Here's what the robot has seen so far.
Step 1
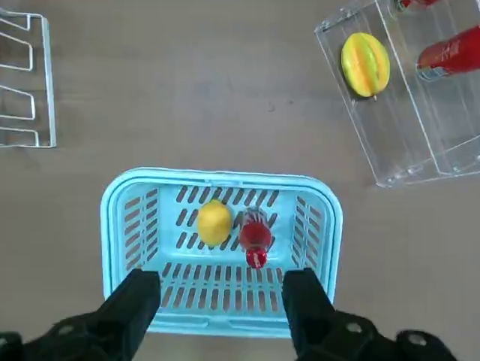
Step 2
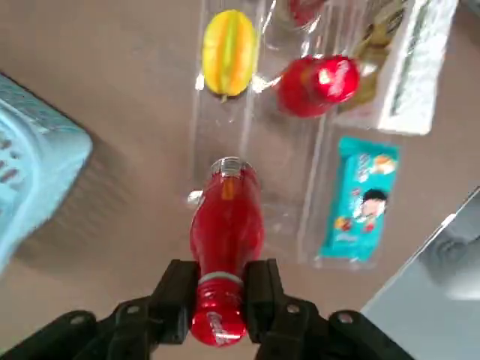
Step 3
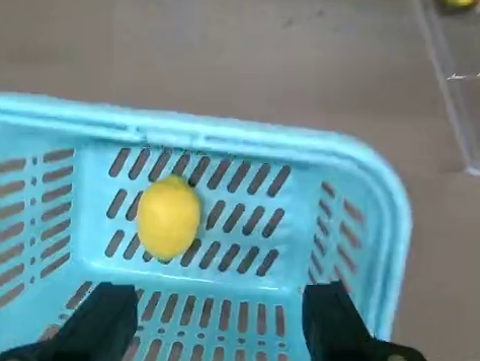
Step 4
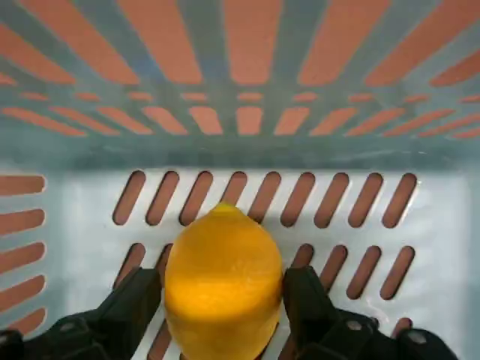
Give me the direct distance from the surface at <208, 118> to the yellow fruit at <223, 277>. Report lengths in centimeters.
~6.9 cm.

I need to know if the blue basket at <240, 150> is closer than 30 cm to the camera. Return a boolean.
True

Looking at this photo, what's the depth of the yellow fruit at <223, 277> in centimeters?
~12.2 cm.

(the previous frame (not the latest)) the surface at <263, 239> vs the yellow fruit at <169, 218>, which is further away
The surface at <263, 239>.

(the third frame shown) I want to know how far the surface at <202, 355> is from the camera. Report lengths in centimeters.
~35.4 cm.

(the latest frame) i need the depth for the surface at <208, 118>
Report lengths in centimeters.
~12.9 cm.

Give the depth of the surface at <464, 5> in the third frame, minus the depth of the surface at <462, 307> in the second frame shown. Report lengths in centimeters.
-54.4 cm.

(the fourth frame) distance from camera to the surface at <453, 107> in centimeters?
~11.0 cm.

